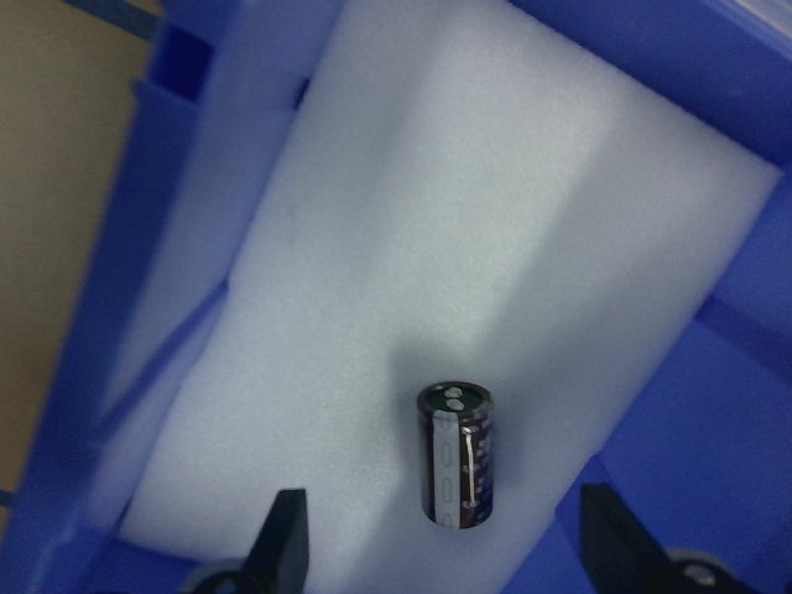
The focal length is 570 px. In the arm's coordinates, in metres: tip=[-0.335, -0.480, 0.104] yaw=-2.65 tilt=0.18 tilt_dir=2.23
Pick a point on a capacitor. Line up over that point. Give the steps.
Capacitor: at (454, 408)
Where the gripper would land: (420, 376)
Error right in the image ≈ 0.012 m
Error up in the image ≈ -0.004 m
Image right, in the arm's axes = (cos(yaw), sin(yaw)) = (cos(-2.65), sin(-2.65)) = (-0.882, -0.472)
Image up, in the arm's axes = (-sin(yaw), cos(yaw)) = (0.472, -0.882)
Move = error right · image right + error up · image up = 0.012 · (-0.882, -0.472) + (-0.004) · (0.472, -0.882) = (-0.012, -0.002) m
New position = tip + move = (-0.335, -0.480) + (-0.012, -0.002) = (-0.347, -0.482) m
Distance to move = √((-0.012)² + (-0.002)²) = 0.012 m
Lined up to begin with (within 0.02 m)? 0.012 < 0.02, so yes
